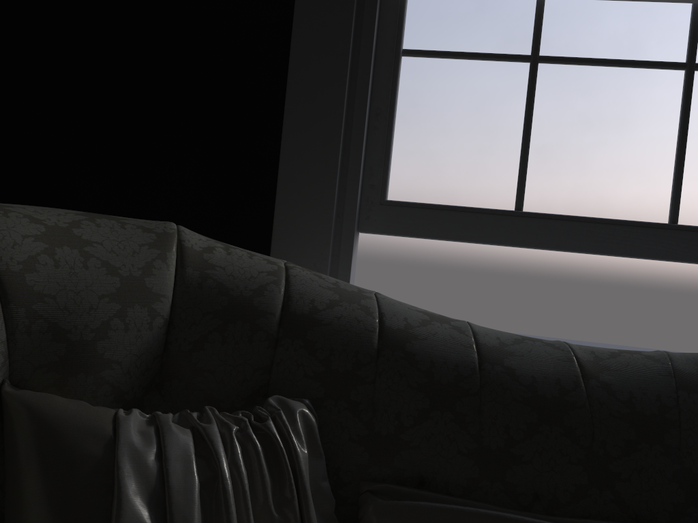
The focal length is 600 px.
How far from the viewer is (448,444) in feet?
3.72

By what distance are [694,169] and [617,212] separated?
0.24 metres

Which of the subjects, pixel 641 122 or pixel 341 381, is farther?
pixel 641 122

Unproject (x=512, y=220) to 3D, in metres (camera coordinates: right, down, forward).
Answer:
(0.47, -0.15, 1.76)

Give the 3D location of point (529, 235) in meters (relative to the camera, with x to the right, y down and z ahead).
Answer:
(0.52, -0.11, 1.75)

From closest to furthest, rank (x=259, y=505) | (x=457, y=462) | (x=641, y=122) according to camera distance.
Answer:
1. (x=259, y=505)
2. (x=457, y=462)
3. (x=641, y=122)

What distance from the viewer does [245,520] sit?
892mm

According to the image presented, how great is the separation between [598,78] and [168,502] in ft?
5.22

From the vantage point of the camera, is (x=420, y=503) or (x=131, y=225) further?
(x=131, y=225)

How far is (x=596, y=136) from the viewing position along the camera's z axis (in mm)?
1747

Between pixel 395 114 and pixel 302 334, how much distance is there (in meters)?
0.89

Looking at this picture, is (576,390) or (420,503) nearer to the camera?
(420,503)

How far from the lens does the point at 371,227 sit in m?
1.82

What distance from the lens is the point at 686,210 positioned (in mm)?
1713

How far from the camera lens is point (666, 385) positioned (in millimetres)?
1183

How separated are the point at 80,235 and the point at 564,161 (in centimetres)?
132

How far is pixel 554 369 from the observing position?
1.22 m

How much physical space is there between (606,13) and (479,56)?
0.37 m

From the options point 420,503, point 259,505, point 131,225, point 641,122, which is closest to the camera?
point 259,505

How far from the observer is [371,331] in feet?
4.03

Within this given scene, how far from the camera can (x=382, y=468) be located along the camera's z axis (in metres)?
1.13

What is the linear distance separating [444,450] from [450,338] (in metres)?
0.24

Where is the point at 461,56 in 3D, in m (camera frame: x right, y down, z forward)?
(0.33, -0.64, 1.80)
